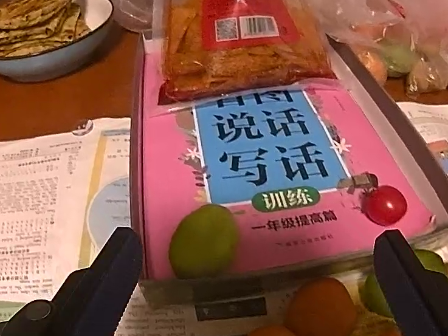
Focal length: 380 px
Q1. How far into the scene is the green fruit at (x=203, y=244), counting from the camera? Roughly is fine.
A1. That's 0.20m.

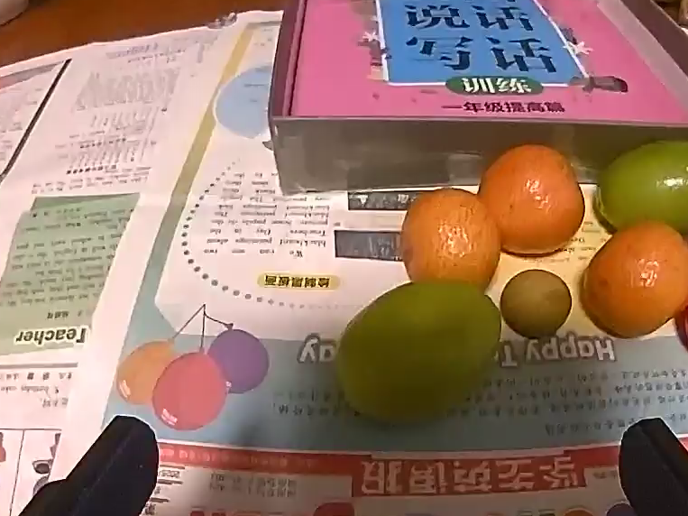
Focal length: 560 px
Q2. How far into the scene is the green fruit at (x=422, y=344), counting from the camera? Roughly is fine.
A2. That's 0.15m.

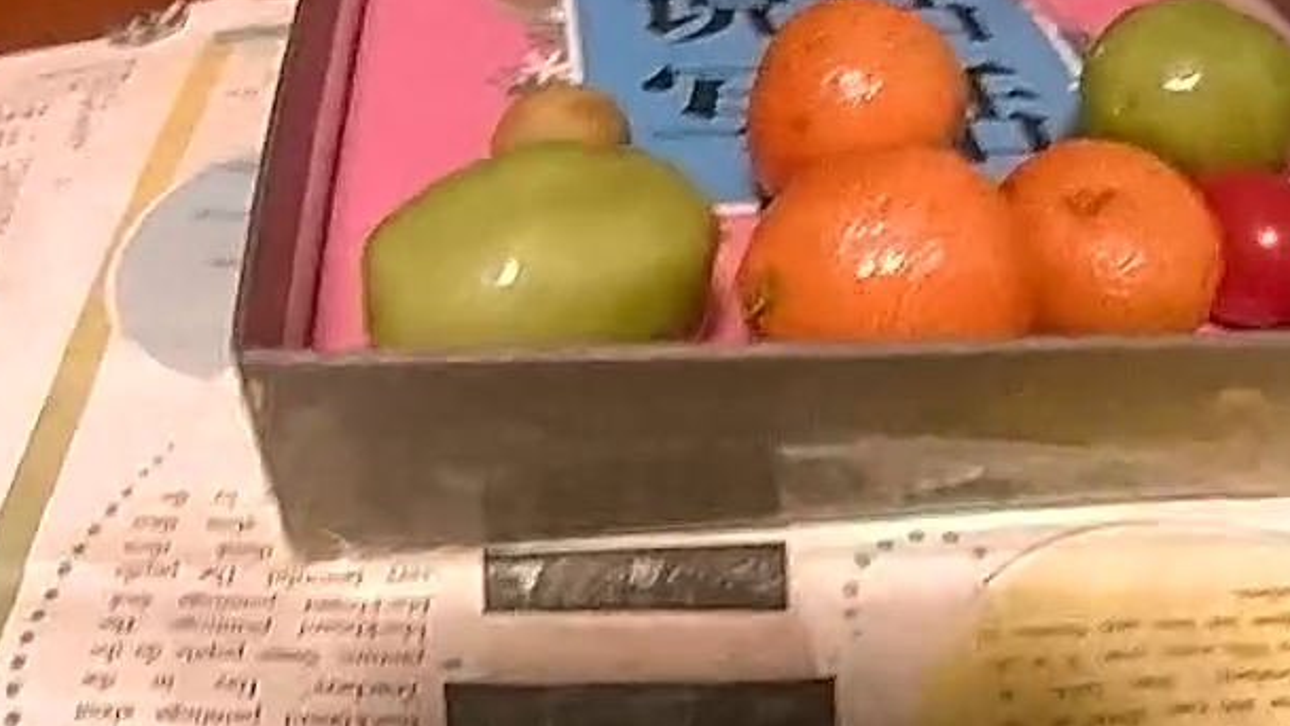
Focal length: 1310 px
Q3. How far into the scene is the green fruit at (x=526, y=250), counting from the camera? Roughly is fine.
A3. That's 0.17m.

